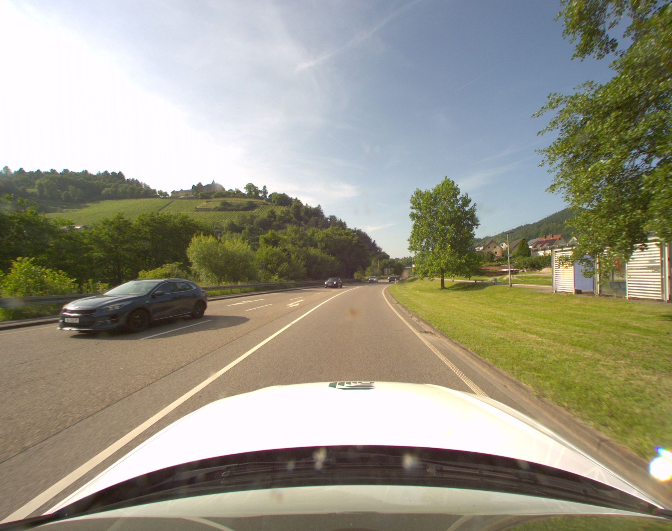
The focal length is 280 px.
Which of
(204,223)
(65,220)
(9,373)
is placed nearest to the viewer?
(9,373)

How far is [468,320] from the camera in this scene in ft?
28.6

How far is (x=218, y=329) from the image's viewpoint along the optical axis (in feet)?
27.1

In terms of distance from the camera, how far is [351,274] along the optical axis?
71.3 metres

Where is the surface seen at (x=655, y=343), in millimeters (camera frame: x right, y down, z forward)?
(6886, 1662, 5679)

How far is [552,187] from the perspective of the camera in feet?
17.5

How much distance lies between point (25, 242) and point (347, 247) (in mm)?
50883

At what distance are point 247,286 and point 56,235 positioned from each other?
22.2m

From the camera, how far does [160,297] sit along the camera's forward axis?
8885 mm

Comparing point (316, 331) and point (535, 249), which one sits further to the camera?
point (535, 249)

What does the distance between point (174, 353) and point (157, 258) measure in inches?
2320

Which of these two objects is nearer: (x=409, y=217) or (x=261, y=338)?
(x=261, y=338)

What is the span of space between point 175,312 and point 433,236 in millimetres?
25201

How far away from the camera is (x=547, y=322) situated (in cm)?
881

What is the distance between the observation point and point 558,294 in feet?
49.2

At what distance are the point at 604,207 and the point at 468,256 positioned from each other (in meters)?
23.4

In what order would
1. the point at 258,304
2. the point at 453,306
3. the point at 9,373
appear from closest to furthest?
the point at 9,373, the point at 453,306, the point at 258,304

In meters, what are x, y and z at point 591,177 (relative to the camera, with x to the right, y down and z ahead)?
(4.88, -1.65, 5.19)

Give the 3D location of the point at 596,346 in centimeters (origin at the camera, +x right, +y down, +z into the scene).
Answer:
(538, 165, 548)

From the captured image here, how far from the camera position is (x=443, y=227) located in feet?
90.4

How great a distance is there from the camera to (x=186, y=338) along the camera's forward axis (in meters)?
6.98

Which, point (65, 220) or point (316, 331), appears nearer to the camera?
point (316, 331)

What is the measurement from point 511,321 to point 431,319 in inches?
106
